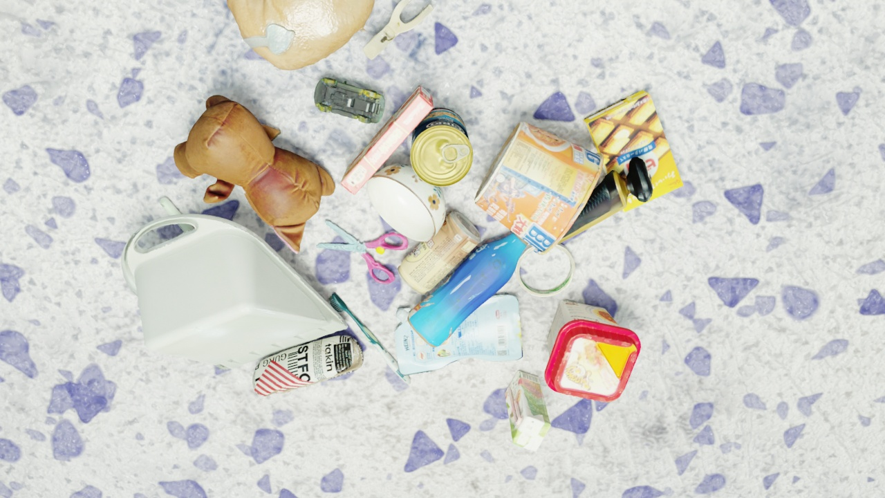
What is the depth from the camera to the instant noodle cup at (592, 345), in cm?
90.7
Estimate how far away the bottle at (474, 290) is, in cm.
89.1
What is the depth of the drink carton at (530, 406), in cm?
94.9
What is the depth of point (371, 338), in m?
0.96
